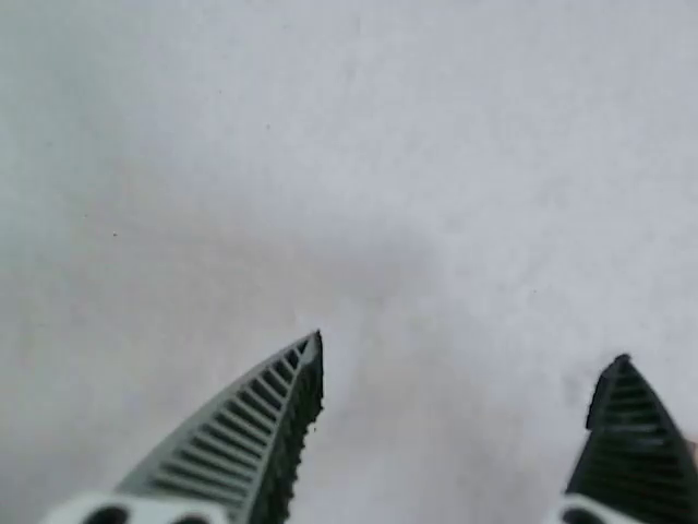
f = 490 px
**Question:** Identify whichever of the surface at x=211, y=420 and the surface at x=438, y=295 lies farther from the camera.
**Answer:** surface at x=438, y=295

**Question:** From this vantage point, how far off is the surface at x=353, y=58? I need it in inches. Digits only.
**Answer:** 7.4

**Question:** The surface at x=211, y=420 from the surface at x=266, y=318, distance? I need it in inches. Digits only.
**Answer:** 3.2

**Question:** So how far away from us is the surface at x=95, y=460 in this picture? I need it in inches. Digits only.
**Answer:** 6.4

